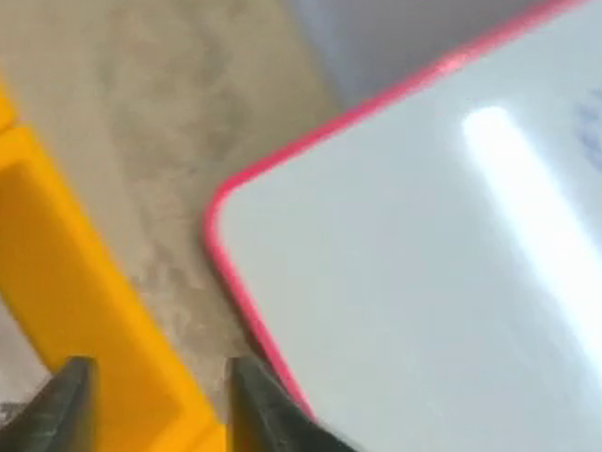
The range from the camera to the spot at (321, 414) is 379 mm.
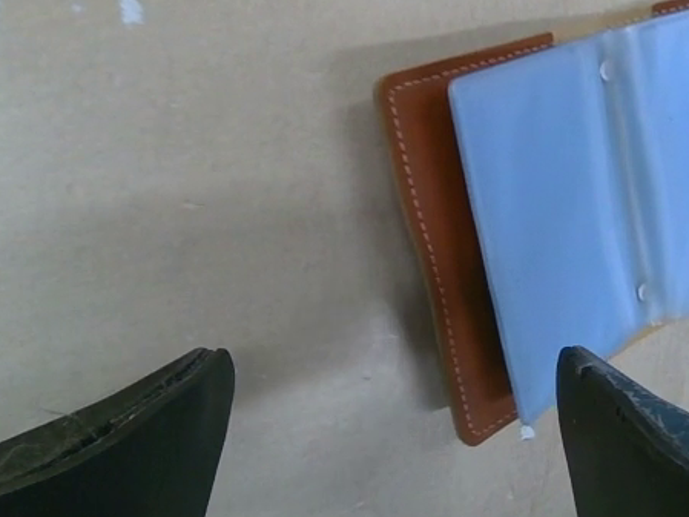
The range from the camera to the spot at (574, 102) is 179 mm.
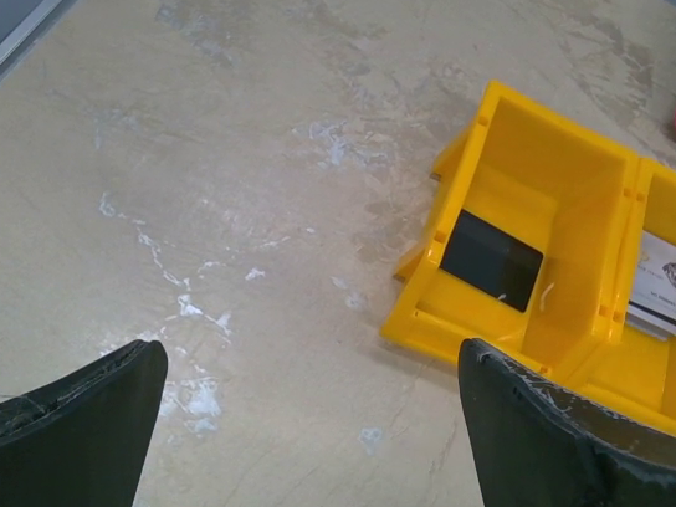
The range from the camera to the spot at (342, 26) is 442 mm.
